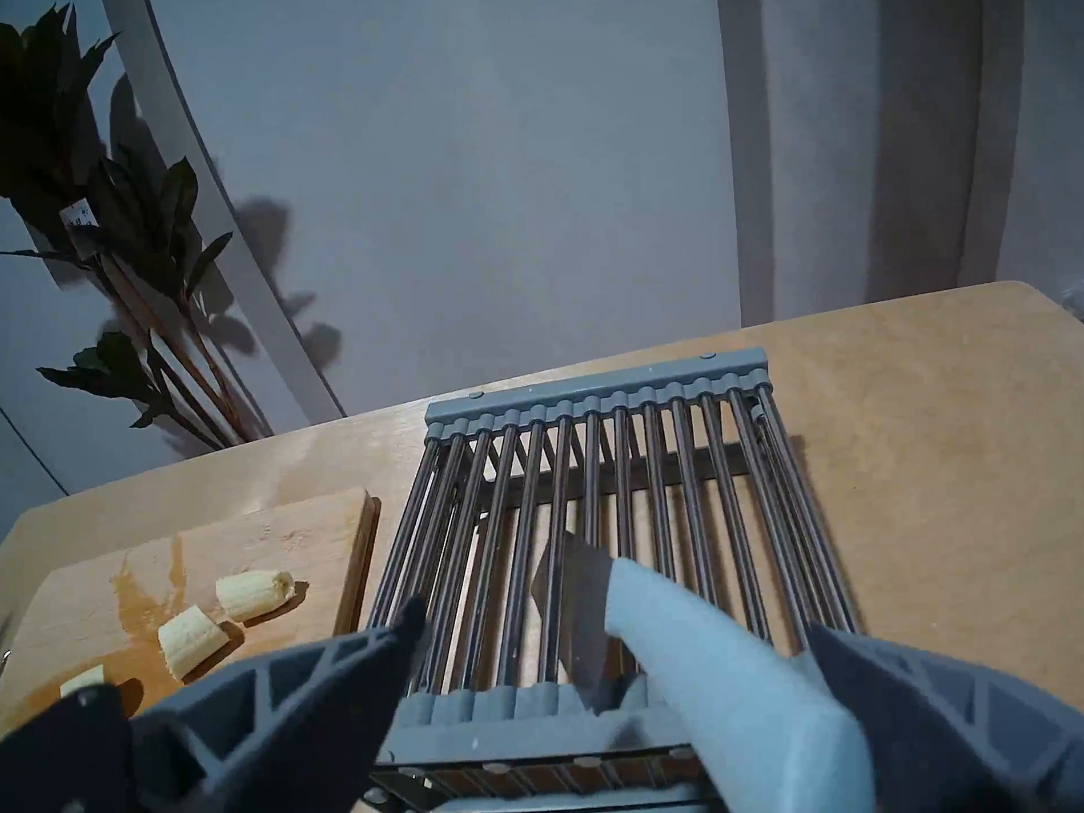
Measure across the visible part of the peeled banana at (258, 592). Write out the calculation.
True size ≈ 4.7 cm
Endpoints: (220, 602), (294, 583)
Size in the image = √((294 - 220)² + (602 - 583)²) = 76 px
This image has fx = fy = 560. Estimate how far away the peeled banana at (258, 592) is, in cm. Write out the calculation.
Distance = focal length × true size / size in the image = 560 × 4.7 / 76 = 34.6 cm
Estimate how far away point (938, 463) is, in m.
0.36
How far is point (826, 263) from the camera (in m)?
1.66
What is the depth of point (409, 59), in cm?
119.0
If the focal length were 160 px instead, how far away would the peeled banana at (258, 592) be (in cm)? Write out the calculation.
Distance = focal length × true size / size in the image = 160 × 4.7 / 76 = 9.9 cm
